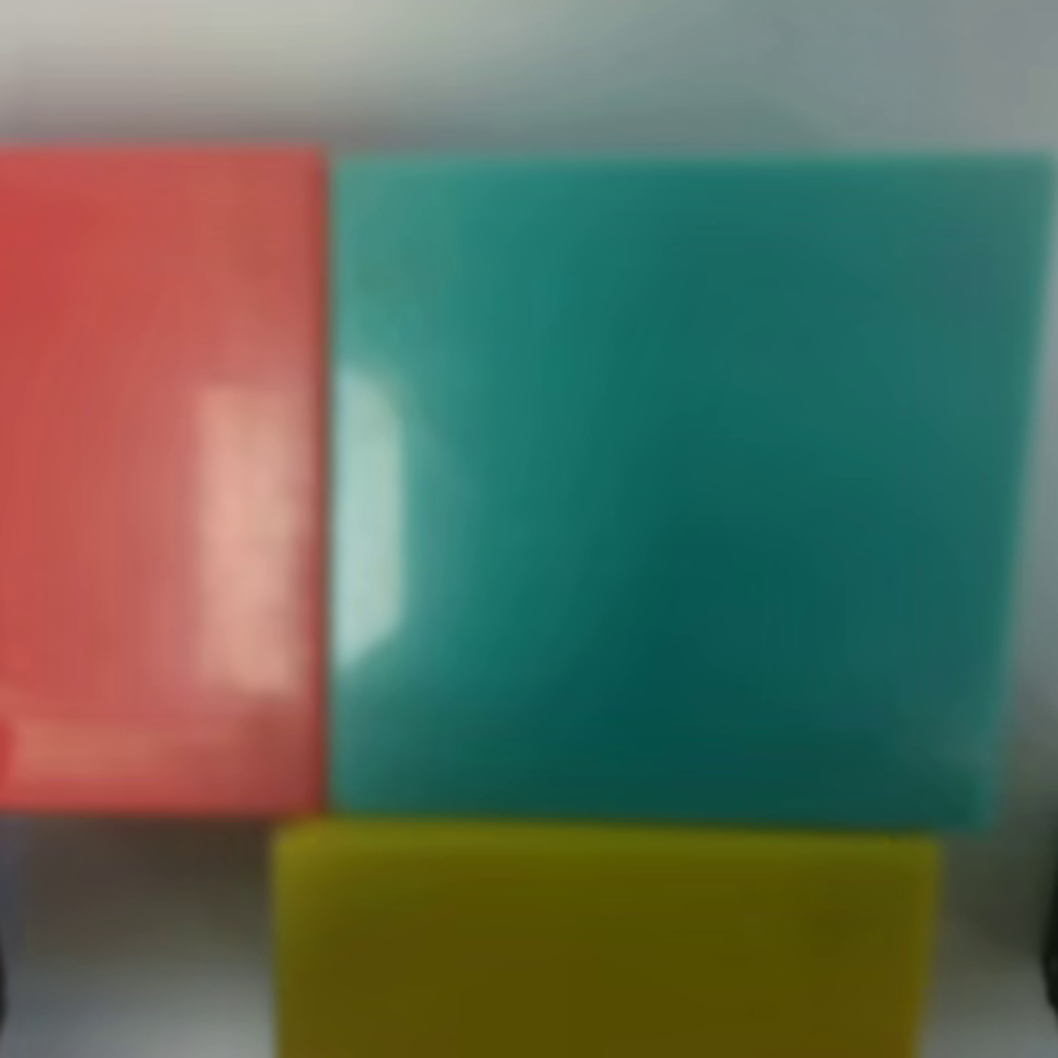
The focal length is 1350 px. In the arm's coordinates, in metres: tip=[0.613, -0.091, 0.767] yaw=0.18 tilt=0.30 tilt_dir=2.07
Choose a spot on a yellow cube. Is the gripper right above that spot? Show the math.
Yellow cube: at (436, 941)
Spot straight below the gripper: (490, 863)
Error right in the picture ~ -0.002 m
Error up in the picture ~ 0.005 m, ignoring height (the point only appears below the landing spot because of the viewpoint)
Picture right, in the arm's axes = (cos(yaw), sin(yaw)) = (cos(0.18), sin(0.18)) = (0.984, 0.179)
Picture up, in the arm's axes = (-sin(yaw), cos(yaw)) = (-0.179, 0.984)
Move = error right * picture right + error up * picture up = -0.002 * (0.984, 0.179) + 0.005 * (-0.179, 0.984) = (-0.003, 0.005) m
New position = tip + move = (0.613, -0.091) + (-0.003, 0.005) = (0.610, -0.086) m
Length of the move = sqrt((-0.003)**2 + 0.005**2) = 0.006 m
Lined up (within 0.02 m)? 0.006 < 0.02, so yes
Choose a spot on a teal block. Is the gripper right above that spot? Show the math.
Teal block: at (683, 418)
Spot straight below the gripper: (490, 863)
Error right in the picture ~ 0.013 m
Error up in the picture ~ 0.040 m
Picture right, in the arm's axes = (cos(yaw), sin(yaw)) = (cos(0.18), sin(0.18)) = (0.984, 0.179)
Picture up, in the arm's axes = (-sin(yaw), cos(yaw)) = (-0.179, 0.984)
Move = error right * picture right + error up * picture up = 0.013 * (0.984, 0.179) + 0.040 * (-0.179, 0.984) = (0.006, 0.042) m
New position = tip + move = (0.613, -0.091) + (0.006, 0.042) = (0.619, -0.049) m
Length of the move = sqrt(0.006**2 + 0.042**2) = 0.042 m
Lined up (within 0.02 m)? 0.042 >= 0.02, so no
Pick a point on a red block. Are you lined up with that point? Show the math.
Red block: at (36, 367)
Spot straight below the gripper: (490, 863)
Error right in the picture ~ -0.028 m
Error up in the picture ~ 0.044 m
Picture right, in the arm's axes = (cos(yaw), sin(yaw)) = (cos(0.18), sin(0.18)) = (0.984, 0.179)
Picture up, in the arm's axes = (-sin(yaw), cos(yaw)) = (-0.179, 0.984)
Move = error right * picture right + error up * picture up = -0.028 * (0.984, 0.179) + 0.044 * (-0.179, 0.984) = (-0.035, 0.038) m
New position = tip + move = (0.613, -0.091) + (-0.035, 0.038) = (0.578, -0.053) m
Length of the move = sqrt((-0.035)**2 + 0.038**2) = 0.052 m
Lined up (within 0.02 m)? 0.052 >= 0.02, so no
